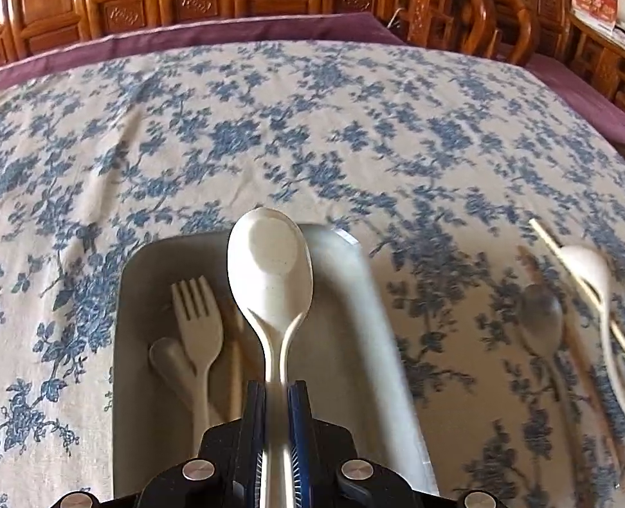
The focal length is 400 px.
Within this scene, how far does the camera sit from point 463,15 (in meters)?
0.731

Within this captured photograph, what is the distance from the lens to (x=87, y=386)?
18.9 centimetres

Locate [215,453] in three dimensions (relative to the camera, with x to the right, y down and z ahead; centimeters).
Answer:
(-2.3, 4.7, 8.3)

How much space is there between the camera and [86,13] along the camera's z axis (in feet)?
2.913

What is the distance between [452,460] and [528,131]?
1.437 feet

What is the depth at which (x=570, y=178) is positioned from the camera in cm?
39.2

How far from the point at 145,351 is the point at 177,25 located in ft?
3.559

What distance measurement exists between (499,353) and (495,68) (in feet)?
1.971

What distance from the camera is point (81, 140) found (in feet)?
1.145

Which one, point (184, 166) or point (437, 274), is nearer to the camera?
point (437, 274)

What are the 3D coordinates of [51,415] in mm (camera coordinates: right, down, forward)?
(-147, 88, 173)

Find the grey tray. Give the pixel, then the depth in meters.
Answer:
(361,308), 0.207 meters

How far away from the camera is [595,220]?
347 mm

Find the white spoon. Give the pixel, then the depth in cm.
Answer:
[273, 308], 13.1 cm

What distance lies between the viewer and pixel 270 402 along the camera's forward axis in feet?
0.364

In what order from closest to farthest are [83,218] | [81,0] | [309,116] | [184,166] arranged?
[83,218] < [184,166] < [309,116] < [81,0]

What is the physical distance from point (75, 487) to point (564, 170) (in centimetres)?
54.5

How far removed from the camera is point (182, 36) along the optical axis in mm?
881

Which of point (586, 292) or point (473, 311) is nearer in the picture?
point (473, 311)
